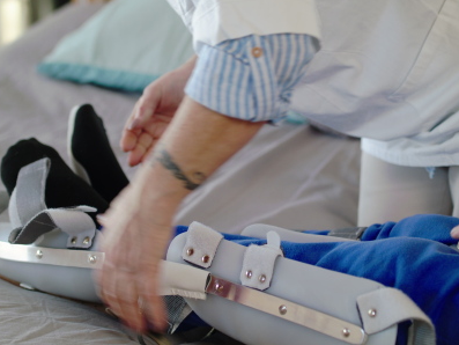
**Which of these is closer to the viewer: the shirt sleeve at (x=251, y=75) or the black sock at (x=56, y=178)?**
the shirt sleeve

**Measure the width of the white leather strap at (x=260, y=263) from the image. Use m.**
0.04m

